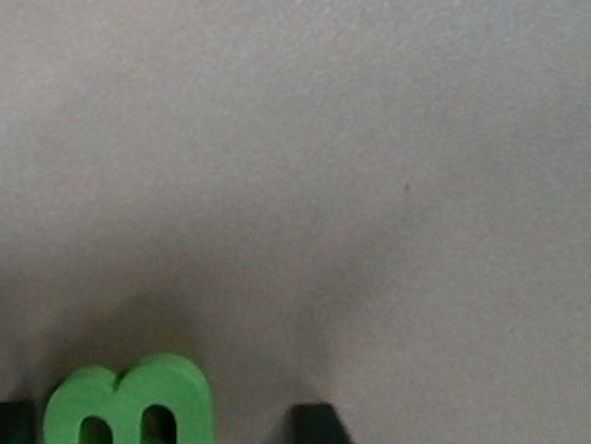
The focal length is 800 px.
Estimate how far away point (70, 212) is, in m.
0.15
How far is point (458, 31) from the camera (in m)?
0.14
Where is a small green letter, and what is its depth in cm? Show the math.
Location: (134, 434)
Edge pixels: (44, 424), (212, 424)
Apparent span = 212 − 44 = 168 px
True span ≈ 3.1 cm
Distance = focal length × true span / apparent span = 800 × 3.1 / 168 = 14.8 cm
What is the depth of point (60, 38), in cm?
14.8
